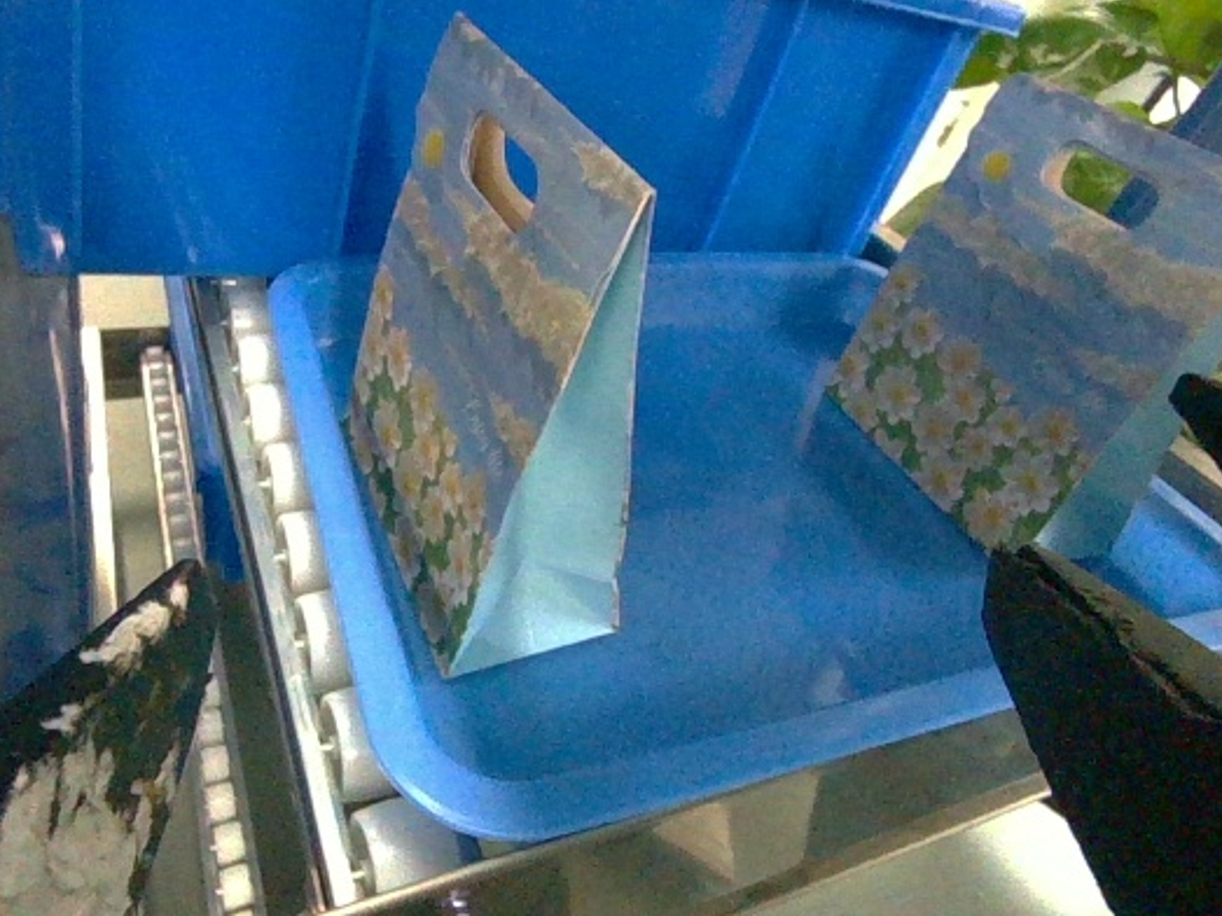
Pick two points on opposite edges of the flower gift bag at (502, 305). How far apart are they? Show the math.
Real span ≈ 16.7 cm
Edges: (470, 671), (523, 71)
Apparent span = √((523 - 470)² + (671 - 71)²) = 602 px
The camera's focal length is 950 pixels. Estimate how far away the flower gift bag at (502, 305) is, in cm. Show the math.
Distance = focal length × real span / apparent span = 950 × 16.7 / 602 = 26.4 cm
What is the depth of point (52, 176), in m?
0.344
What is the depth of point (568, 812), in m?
0.214
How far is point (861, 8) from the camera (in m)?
0.444
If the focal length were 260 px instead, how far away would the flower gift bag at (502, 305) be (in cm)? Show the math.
Distance = focal length × real span / apparent span = 260 × 16.7 / 602 = 7.2 cm
